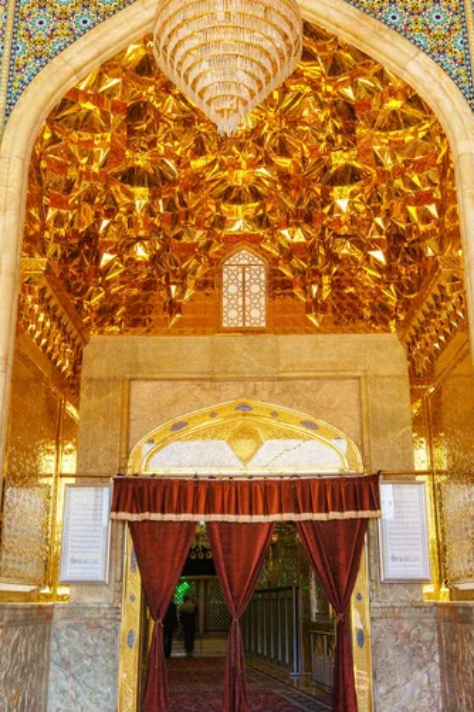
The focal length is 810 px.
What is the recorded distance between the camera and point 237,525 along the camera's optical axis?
6746 mm

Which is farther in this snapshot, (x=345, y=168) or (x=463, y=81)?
(x=345, y=168)

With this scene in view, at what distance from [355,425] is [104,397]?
2256mm

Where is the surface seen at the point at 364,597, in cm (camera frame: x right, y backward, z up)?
(105, -661, -200)

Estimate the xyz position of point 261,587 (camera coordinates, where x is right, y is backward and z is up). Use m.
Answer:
(0.38, -12.10, -3.50)

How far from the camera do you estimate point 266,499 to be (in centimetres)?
673

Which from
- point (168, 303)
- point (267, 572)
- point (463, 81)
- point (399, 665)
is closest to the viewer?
point (463, 81)

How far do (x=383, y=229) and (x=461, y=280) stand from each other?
51.5 inches

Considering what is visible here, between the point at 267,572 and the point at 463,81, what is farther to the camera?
the point at 267,572

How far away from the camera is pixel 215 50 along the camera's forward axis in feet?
12.3

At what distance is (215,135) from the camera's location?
647 cm

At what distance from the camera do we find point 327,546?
668cm

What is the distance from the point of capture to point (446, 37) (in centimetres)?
525

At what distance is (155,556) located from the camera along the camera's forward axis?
6628mm

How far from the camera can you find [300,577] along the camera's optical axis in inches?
382

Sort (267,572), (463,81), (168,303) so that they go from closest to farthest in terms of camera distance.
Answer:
(463,81) < (168,303) < (267,572)

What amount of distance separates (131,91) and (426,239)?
2558 mm

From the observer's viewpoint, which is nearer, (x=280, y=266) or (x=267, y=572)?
(x=280, y=266)

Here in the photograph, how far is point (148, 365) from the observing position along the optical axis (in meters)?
7.32

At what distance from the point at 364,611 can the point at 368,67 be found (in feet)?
13.8

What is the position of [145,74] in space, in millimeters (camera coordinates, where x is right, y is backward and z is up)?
(-642, -5734, 1971)

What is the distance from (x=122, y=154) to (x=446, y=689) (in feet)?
16.0

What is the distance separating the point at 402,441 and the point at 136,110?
11.6 ft
